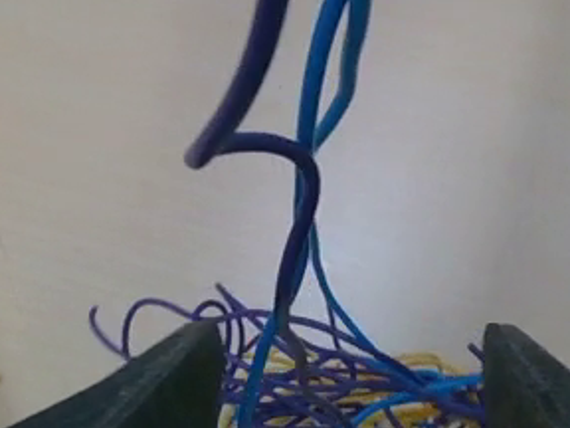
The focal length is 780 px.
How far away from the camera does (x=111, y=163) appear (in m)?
0.330

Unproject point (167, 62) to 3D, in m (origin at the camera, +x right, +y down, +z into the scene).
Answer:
(-0.050, -0.066, 0.350)

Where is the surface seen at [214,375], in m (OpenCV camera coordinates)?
(-0.013, 0.030, 0.147)

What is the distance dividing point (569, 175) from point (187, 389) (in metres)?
0.234

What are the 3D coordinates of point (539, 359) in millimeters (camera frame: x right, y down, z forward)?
(39, 22, 115)

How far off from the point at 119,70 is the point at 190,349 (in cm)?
24.2

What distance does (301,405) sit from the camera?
275mm

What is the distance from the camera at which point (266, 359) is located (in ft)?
0.903

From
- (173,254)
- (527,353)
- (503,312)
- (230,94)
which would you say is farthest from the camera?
(230,94)

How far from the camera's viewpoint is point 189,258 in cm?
31.0

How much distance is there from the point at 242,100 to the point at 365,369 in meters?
0.126

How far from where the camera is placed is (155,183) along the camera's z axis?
0.325 m

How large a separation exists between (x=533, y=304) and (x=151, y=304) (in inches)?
5.79

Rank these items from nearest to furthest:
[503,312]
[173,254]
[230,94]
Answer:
[503,312] < [173,254] < [230,94]

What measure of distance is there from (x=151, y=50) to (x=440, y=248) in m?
0.155

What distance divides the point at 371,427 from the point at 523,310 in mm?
75

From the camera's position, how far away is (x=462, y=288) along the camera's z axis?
0.296 m

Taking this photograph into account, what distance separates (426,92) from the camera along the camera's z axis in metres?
0.336

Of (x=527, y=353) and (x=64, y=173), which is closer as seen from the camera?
(x=527, y=353)

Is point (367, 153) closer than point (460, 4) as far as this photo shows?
Yes

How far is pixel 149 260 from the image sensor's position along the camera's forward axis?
310mm

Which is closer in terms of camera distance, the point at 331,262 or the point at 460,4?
the point at 331,262

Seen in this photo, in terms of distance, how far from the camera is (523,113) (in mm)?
328
